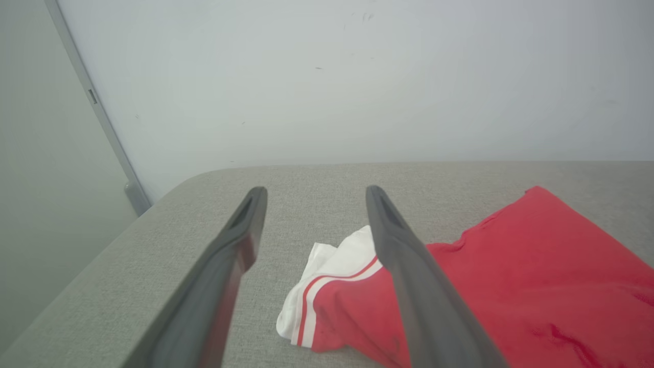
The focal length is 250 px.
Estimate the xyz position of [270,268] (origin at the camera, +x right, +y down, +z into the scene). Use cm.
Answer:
(-5.9, 10.1, 27.3)

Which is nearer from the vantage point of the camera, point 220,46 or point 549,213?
point 549,213

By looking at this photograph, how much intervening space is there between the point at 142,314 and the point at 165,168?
0.634 m

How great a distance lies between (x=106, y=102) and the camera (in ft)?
2.221

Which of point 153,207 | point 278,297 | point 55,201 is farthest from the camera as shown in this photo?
point 55,201

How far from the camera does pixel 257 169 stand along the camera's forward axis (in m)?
0.512

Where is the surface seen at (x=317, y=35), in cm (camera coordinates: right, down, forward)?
(-1.5, -30.7, 53.7)

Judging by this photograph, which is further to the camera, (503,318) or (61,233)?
(61,233)

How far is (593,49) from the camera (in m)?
0.484

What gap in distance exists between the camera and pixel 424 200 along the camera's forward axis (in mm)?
353

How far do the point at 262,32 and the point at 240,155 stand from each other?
0.322 metres

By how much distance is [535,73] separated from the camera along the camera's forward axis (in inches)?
20.56

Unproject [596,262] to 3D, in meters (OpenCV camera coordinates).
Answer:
(0.240, 0.076, 0.206)

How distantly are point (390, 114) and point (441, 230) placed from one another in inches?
14.68

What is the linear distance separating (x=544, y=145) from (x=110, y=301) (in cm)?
87.3

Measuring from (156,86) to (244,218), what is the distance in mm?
732

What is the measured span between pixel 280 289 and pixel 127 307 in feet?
0.540

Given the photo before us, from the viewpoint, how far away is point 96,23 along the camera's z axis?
569 millimetres

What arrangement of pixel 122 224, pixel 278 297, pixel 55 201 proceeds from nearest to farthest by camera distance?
pixel 278 297
pixel 55 201
pixel 122 224

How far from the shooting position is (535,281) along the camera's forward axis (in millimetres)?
213

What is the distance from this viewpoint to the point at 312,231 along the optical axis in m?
0.317

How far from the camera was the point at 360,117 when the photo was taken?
0.614 m

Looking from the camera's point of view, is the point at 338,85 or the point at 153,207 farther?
the point at 338,85
